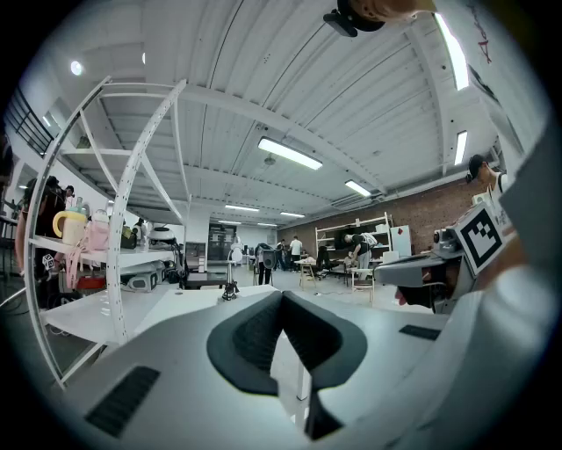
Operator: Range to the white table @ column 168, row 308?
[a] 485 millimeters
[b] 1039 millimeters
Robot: a
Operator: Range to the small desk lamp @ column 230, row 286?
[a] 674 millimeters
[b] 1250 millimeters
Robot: a
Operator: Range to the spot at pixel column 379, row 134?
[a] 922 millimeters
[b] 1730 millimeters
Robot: b
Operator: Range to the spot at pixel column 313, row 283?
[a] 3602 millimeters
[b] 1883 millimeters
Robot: a
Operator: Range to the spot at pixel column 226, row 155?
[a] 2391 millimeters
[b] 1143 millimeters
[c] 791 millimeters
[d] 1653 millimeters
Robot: a
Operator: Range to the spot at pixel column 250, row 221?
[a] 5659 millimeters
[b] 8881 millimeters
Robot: a
